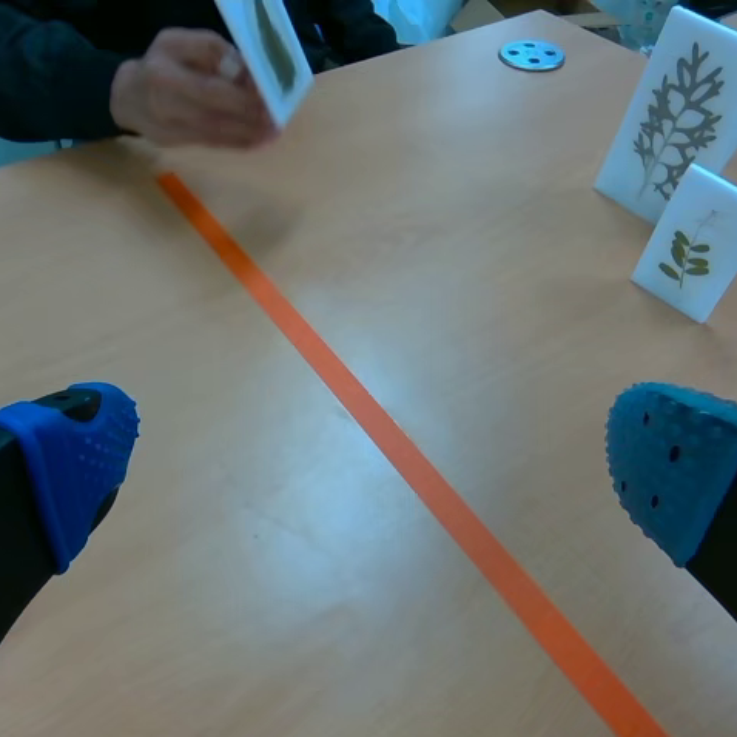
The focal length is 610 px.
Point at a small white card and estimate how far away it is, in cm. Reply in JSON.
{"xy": [711, 227], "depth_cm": 39.1}
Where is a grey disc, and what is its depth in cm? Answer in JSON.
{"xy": [529, 54], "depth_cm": 69.6}
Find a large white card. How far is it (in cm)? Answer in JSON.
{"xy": [708, 84], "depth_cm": 43.2}
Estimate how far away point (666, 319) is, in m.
0.43
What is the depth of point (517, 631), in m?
0.30
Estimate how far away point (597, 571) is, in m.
0.32
